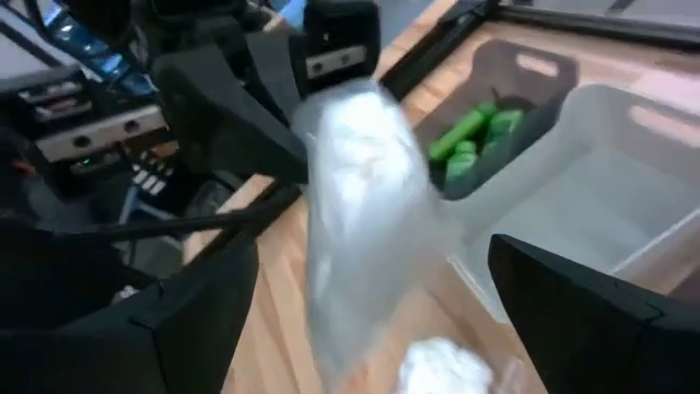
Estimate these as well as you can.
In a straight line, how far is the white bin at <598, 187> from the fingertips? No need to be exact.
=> Roughly 0.31 m.
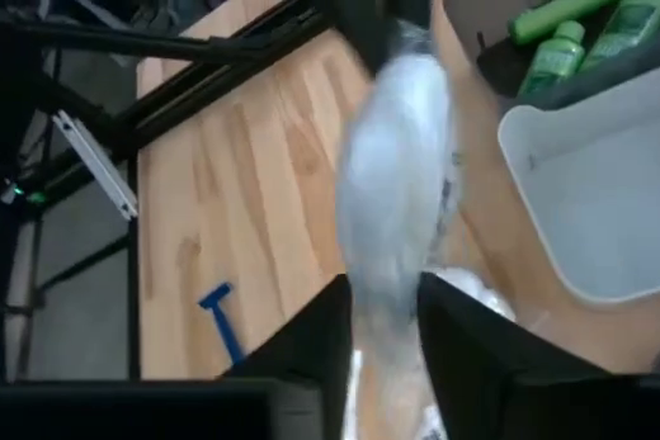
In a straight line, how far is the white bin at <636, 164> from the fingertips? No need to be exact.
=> Roughly 0.29 m.
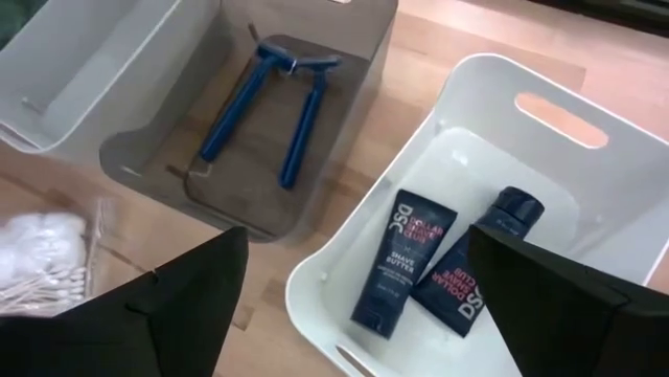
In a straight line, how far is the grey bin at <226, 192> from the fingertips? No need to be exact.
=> Roughly 0.20 m.
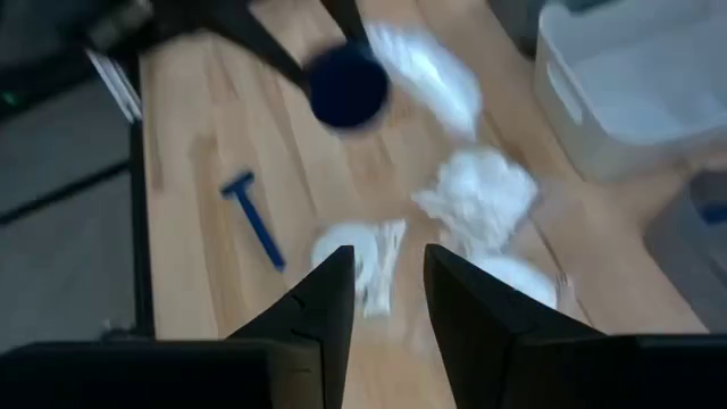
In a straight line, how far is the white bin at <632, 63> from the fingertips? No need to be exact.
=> Roughly 0.36 m.
